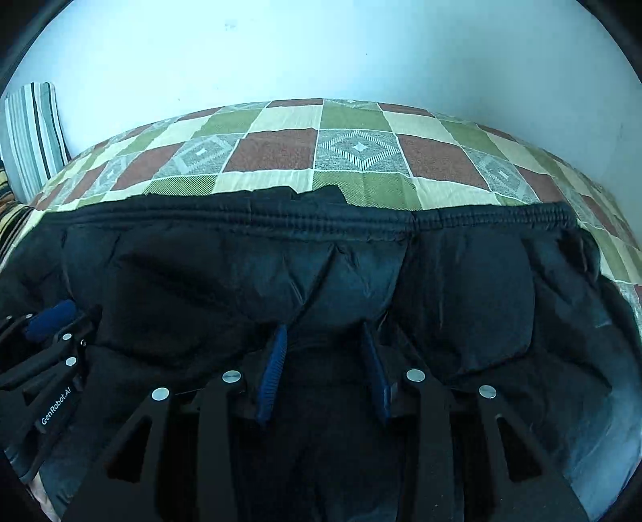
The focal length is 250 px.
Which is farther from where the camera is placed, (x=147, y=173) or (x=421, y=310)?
(x=147, y=173)

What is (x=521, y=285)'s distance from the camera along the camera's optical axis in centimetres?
11.0

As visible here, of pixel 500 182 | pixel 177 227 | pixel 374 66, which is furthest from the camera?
pixel 374 66

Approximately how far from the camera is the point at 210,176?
0.697ft

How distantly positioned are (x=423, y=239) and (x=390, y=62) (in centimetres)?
41.7

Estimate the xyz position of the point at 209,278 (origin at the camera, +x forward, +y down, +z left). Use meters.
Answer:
(0.111, 0.004, 0.056)

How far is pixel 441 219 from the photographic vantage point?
133 mm

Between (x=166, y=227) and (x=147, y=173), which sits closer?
(x=166, y=227)

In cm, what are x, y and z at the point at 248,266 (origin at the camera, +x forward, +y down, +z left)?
(11.6, -0.1, 3.6)

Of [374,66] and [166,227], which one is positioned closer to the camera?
[166,227]

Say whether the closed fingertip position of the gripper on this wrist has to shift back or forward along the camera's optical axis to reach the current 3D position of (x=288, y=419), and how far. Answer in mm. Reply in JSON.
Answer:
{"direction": "back", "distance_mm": 43}

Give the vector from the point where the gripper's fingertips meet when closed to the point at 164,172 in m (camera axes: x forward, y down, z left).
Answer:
(0.098, -0.149, 0.187)

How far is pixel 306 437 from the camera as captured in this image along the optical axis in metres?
0.080

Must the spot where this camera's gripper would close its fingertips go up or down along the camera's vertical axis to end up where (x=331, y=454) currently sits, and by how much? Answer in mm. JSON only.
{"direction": "down", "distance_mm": 33}

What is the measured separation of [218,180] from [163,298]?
5.66 inches

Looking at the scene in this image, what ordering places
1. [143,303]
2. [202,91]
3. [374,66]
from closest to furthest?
[143,303], [374,66], [202,91]

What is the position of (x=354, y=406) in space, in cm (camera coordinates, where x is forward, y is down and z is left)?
(9.2, 5.7, -1.3)

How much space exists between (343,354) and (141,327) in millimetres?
100

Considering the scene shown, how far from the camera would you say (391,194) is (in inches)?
7.54

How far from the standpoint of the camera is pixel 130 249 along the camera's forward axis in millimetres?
107

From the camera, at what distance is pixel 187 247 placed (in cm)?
11.4

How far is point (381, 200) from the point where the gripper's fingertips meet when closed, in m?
0.115

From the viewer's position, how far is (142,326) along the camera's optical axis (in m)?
0.094

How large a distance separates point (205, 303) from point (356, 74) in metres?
0.462

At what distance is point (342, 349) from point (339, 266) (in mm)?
40

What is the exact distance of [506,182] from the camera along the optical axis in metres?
0.224

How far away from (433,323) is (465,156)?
250 mm
